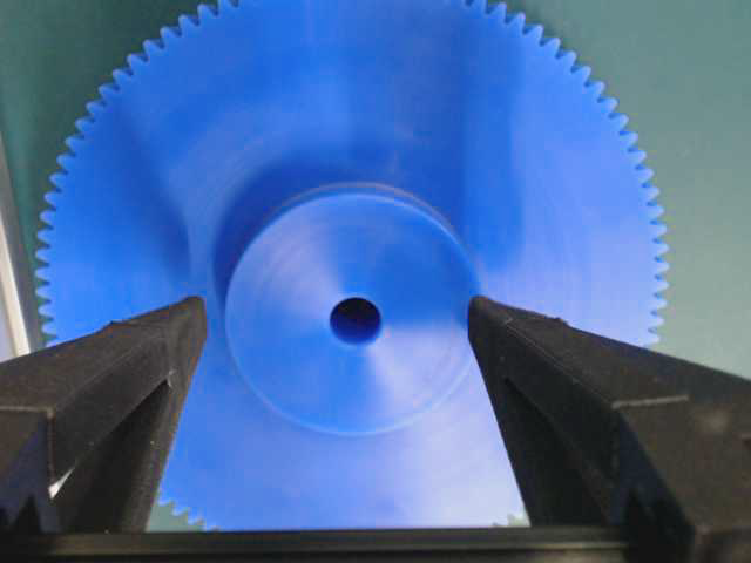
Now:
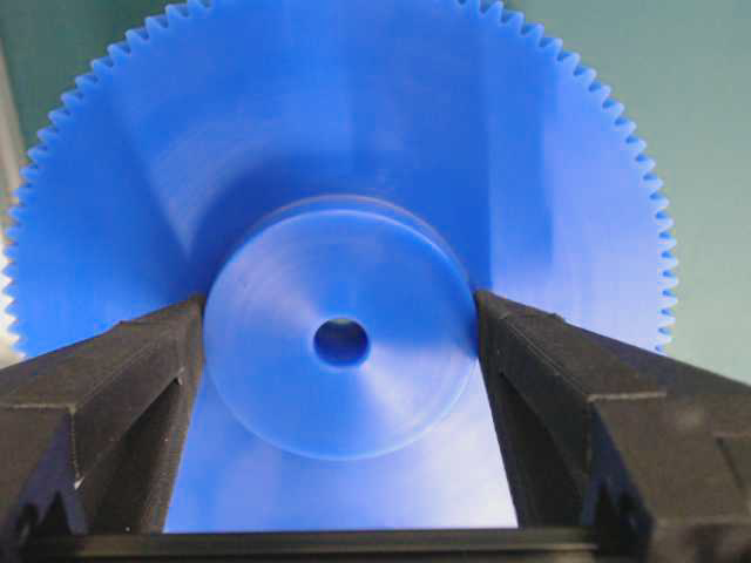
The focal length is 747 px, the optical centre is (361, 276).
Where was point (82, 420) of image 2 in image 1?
on the gripper
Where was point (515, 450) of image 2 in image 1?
on the gripper
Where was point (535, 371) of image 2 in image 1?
on the gripper
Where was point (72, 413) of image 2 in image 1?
on the gripper
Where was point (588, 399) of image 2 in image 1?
on the gripper
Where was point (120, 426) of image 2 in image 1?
on the gripper
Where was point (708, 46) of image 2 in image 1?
out of view
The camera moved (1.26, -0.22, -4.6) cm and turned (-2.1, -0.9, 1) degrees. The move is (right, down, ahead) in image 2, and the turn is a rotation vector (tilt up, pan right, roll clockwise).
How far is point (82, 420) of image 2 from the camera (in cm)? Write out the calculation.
Same point in image 1: it moves with the camera, so can't triangulate
Estimated depth ≈ 10.2 cm
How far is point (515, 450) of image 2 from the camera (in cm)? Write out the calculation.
Same point in image 1: it moves with the camera, so can't triangulate
Estimated depth ≈ 13.5 cm
